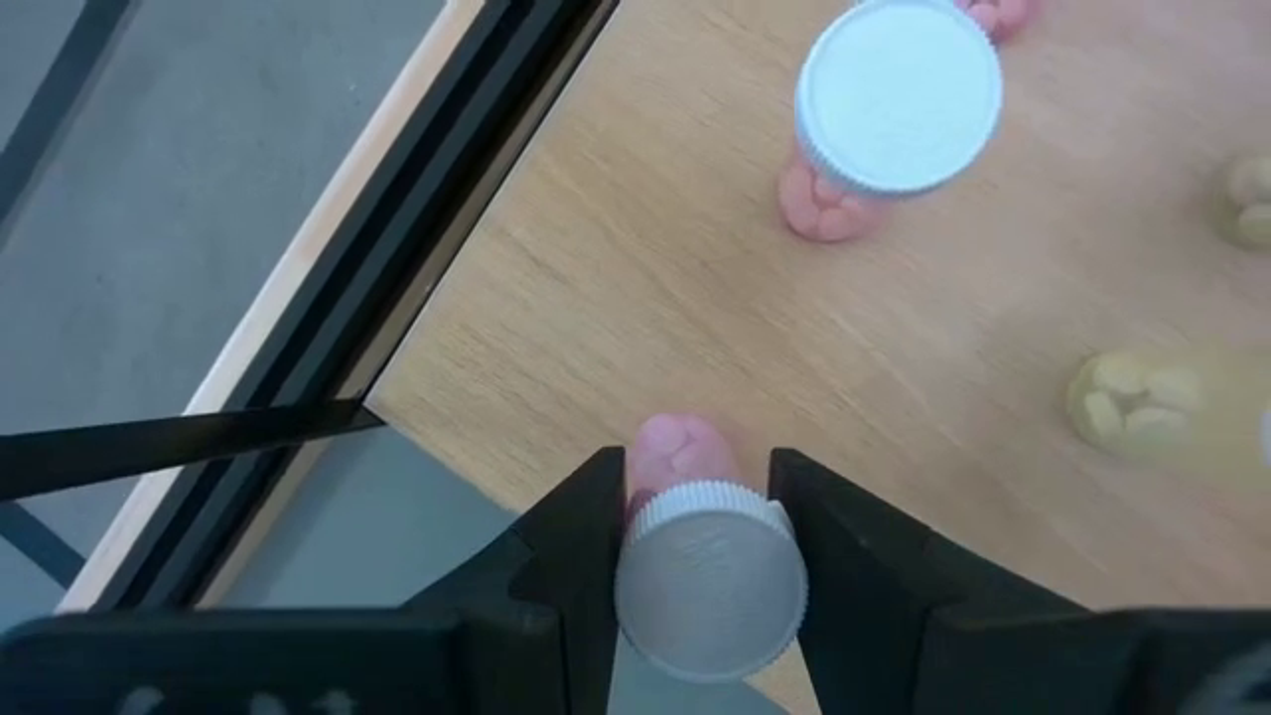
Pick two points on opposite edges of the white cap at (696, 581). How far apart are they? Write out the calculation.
Real size ≈ 2.4 cm
Edge pixels: (616, 581), (807, 581)
Size in the image = 807 - 616 = 191 px
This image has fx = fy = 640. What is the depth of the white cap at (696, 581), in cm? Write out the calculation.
Depth = focal length * real size / size in the image = 640 * 2.4 / 191 = 8.0 cm
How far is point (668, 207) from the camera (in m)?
0.16
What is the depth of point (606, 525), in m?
0.08
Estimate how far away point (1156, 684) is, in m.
0.04
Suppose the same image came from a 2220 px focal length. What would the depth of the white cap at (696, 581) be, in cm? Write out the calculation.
Depth = focal length * real size / size in the image = 2220 * 2.4 / 191 = 27.9 cm
